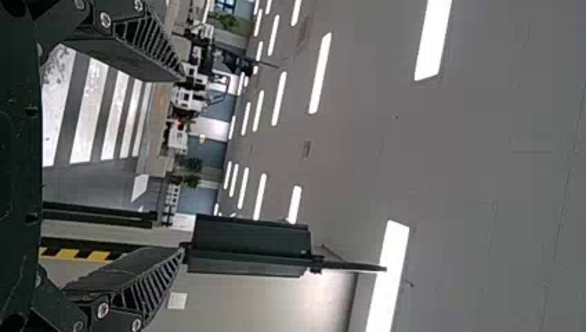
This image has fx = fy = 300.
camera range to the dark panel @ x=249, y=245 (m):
1.70
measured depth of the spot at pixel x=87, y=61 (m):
2.61
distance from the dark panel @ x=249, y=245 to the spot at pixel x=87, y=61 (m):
2.27
